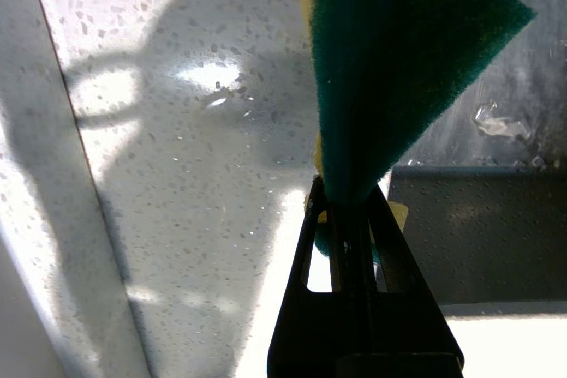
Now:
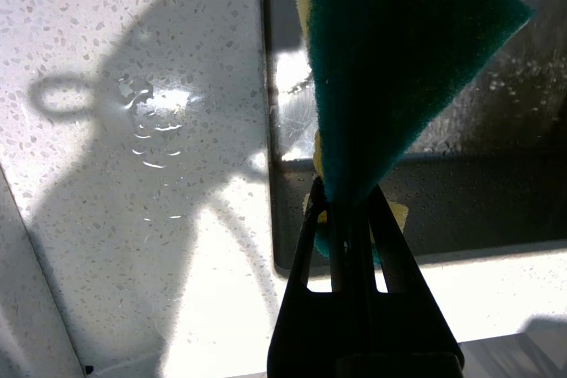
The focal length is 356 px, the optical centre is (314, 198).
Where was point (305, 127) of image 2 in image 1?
hidden
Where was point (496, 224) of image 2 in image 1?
out of view
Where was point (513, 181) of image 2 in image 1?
out of view
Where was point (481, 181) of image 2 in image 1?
out of view
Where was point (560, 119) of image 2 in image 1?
out of view
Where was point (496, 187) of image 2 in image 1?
out of view
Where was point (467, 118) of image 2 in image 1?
out of view
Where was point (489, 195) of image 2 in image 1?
out of view
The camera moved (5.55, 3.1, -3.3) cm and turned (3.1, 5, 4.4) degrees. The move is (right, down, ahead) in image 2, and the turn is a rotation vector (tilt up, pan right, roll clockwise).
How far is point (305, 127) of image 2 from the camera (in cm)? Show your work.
Same point in image 1: hidden, so can't triangulate
Depth by eye ~ 46.2 cm
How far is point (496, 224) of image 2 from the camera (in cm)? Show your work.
Same point in image 1: out of view, so can't triangulate
Depth by eye ~ 35.7 cm
